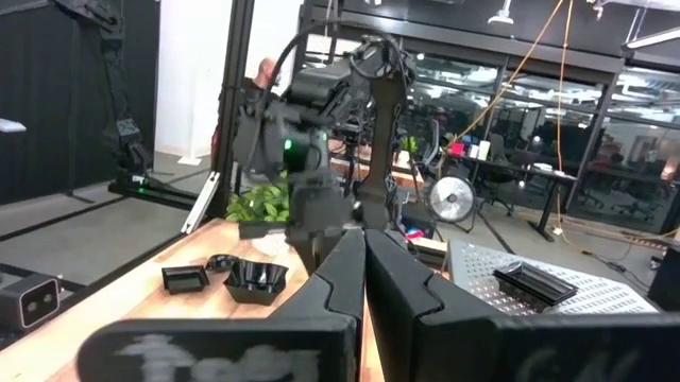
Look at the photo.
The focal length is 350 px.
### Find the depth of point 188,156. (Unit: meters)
~4.056 m

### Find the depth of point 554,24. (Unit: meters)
~4.093 m

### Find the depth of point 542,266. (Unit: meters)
~0.449 m

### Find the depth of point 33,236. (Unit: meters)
~2.184 m

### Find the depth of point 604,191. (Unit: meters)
~4.429 m

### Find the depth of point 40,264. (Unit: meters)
~1.932 m

